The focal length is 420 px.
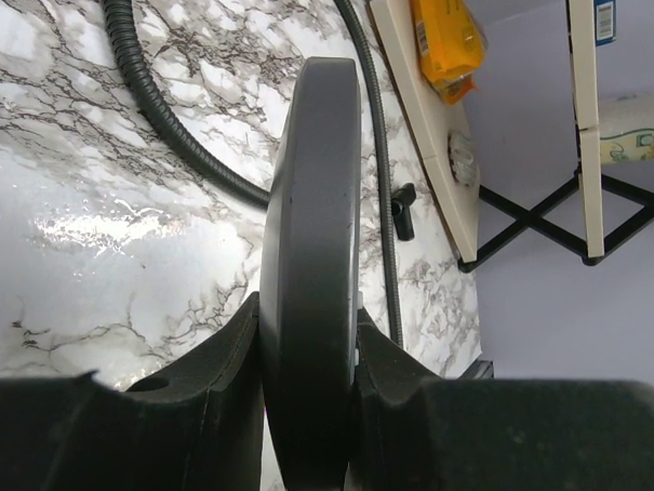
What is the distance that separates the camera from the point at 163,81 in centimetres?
25.7

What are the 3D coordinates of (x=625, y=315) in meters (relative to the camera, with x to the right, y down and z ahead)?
(0.585, 0.137, 0.818)

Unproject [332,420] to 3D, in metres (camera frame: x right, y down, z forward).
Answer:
(0.001, 0.030, 0.073)

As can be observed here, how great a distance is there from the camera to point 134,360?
0.742 feet

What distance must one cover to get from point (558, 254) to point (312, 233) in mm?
942

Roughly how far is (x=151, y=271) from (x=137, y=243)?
18mm

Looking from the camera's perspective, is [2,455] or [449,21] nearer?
[2,455]

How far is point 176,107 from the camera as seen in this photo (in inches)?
10.38

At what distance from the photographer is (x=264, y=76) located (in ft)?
1.115

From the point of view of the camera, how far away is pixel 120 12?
22.4 cm

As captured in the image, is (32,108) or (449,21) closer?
(32,108)

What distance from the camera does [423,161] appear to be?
646 millimetres

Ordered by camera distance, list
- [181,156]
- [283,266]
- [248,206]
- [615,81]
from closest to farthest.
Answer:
[283,266], [181,156], [248,206], [615,81]

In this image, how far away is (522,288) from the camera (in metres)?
0.912

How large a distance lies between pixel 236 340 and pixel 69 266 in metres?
0.143

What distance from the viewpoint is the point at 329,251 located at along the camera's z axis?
7.0cm

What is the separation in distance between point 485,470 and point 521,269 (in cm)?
97.3

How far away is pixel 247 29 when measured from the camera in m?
0.326

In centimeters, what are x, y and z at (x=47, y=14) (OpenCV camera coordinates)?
(-13.4, -11.0, 20.2)

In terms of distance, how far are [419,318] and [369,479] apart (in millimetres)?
560

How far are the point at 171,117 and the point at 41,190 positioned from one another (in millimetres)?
82

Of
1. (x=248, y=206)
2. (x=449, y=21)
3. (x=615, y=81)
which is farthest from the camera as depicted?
(x=615, y=81)

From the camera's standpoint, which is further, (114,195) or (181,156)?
(181,156)
